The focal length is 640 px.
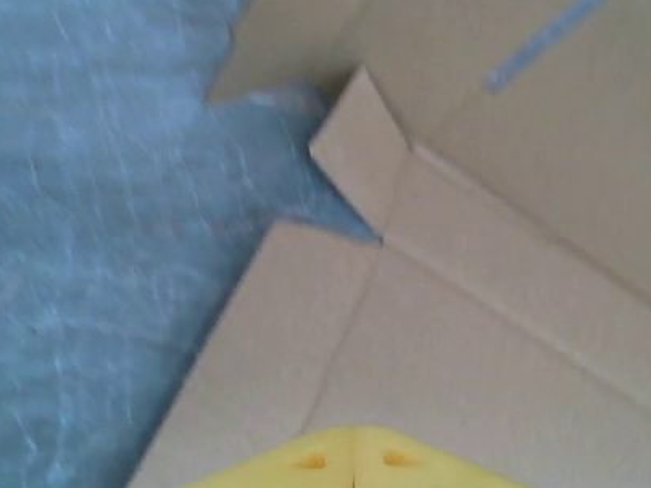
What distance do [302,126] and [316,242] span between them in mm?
51

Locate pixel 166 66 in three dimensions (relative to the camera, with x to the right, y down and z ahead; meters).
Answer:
(-0.061, -0.068, 0.242)

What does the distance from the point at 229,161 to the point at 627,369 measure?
7.99 inches

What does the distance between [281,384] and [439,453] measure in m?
0.14

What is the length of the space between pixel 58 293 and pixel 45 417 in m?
0.04

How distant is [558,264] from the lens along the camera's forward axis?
29.1 cm

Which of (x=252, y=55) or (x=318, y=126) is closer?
(x=252, y=55)

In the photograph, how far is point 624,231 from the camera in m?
0.28

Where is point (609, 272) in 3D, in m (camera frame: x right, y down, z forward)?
(0.137, 0.014, 0.302)

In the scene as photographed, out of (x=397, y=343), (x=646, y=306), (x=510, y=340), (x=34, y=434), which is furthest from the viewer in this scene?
(x=646, y=306)

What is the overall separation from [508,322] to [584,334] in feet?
0.14

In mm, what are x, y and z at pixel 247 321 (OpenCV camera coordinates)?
(-26, 25, 212)

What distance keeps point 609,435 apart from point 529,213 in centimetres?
10.3

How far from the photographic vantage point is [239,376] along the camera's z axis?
0.676 ft

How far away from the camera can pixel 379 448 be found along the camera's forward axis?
84 millimetres

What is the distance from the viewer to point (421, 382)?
24.4 cm

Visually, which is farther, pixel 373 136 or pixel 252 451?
pixel 373 136

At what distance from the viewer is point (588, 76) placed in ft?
0.72

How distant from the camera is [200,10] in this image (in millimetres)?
255

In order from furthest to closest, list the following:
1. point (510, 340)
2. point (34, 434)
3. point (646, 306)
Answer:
1. point (646, 306)
2. point (510, 340)
3. point (34, 434)

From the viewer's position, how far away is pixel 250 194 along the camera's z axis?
240mm

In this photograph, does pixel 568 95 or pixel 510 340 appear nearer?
pixel 568 95

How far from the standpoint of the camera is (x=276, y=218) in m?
0.24
